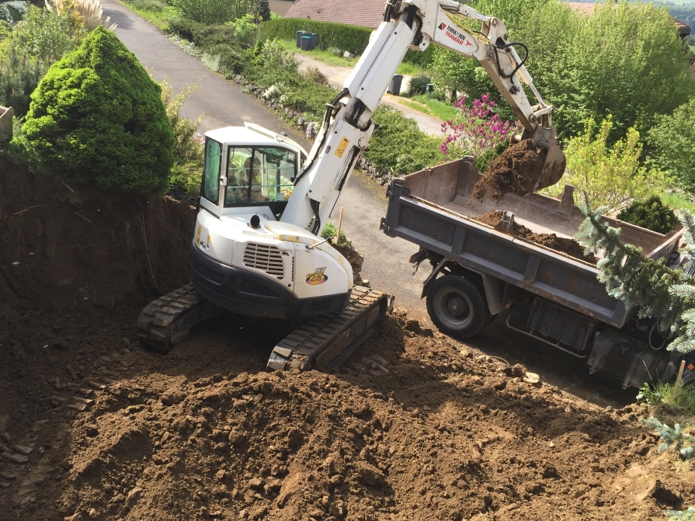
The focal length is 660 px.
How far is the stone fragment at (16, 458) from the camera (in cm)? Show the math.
Edges: (1, 454), (28, 460)
Actual size ~ 23.2 cm
Size in the image = sqrt((28 - 1)**2 + (460 - 454)**2) = 28 px
Distance from the camera = focal length * actual size / size in the image = 660 * 23.2 / 28 = 546.9 cm
